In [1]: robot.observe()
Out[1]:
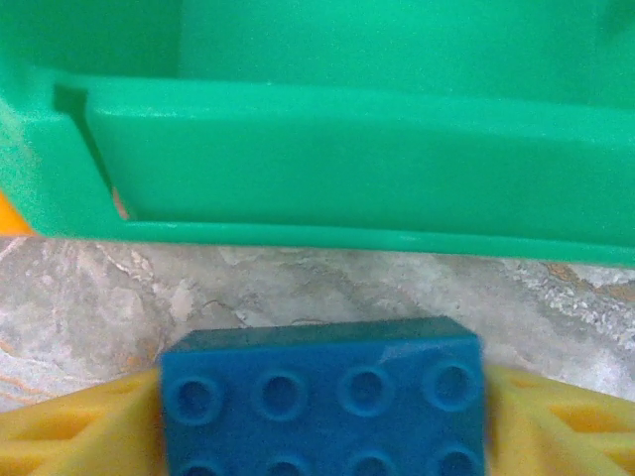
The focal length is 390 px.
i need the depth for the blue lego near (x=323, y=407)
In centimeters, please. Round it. Depth: 7 centimeters.
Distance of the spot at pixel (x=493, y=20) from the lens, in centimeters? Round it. 9 centimeters.
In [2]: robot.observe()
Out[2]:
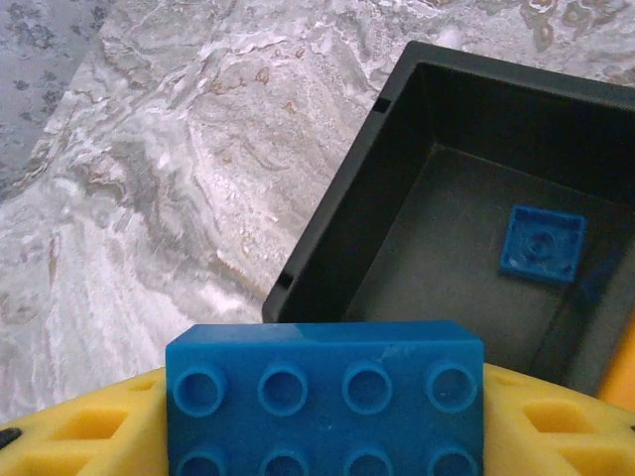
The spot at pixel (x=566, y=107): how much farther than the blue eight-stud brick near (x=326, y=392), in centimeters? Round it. Roughly 8 centimeters farther from the camera.
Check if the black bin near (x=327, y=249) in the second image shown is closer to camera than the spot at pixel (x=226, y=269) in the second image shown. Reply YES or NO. YES.
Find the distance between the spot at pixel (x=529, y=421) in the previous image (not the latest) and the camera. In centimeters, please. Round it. I'd say 7 centimeters.
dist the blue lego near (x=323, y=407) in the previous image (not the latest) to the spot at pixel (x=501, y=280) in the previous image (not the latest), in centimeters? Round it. About 5 centimeters, straight-line.
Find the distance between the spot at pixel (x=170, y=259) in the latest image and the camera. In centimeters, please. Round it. I'd say 30 centimeters.
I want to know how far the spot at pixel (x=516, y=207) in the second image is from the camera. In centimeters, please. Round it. Depth: 19 centimeters.
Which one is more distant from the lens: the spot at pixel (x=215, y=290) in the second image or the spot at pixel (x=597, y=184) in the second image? Looks like the spot at pixel (x=215, y=290) in the second image.
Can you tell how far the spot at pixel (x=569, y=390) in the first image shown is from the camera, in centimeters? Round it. 7 centimeters, roughly.
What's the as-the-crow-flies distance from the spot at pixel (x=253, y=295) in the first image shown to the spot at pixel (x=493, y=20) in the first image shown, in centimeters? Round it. 9 centimeters or so.
